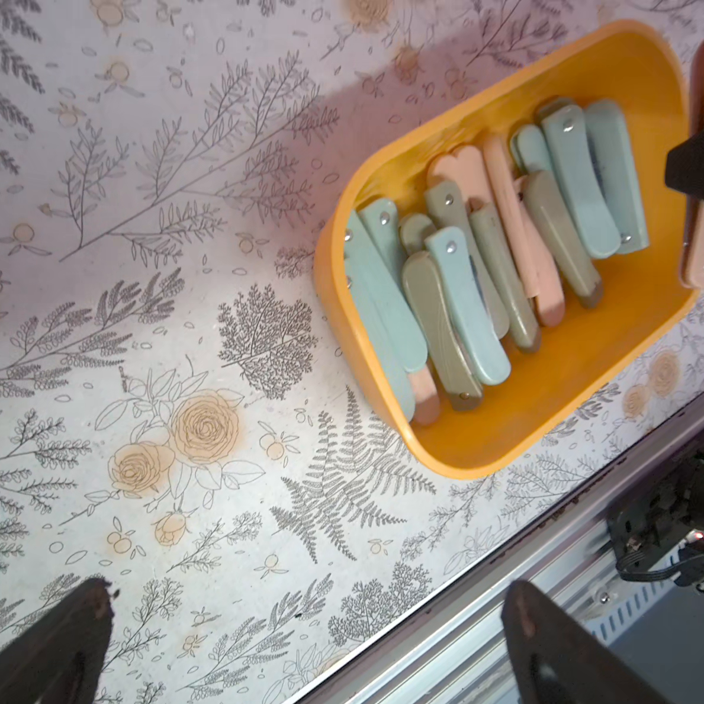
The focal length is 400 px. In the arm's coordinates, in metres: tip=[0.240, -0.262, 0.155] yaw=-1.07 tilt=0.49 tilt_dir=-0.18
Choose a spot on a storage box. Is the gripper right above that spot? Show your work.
Storage box: pixel (621, 65)
Where the gripper would land: (236, 437)
Offset right in the picture ≈ 0.221 m
Offset up in the picture ≈ 0.203 m
Picture right, in the arm's axes = (cos(yaw), sin(yaw)) = (cos(-1.07), sin(-1.07)) = (0.480, -0.877)
Picture up, in the arm's axes = (-sin(yaw), cos(yaw)) = (0.877, 0.480)
Move = offset right × picture right + offset up × picture up = 0.221 × (0.480, -0.877) + 0.203 × (0.877, 0.480) = (0.284, -0.096) m
Goal = tip + move = (0.240, -0.262) + (0.284, -0.096) = (0.524, -0.358) m
Distance to move = √(0.284² + (-0.096)²) = 0.300 m
Lined up (within 0.02 m)? 0.300 ≥ 0.02, so no
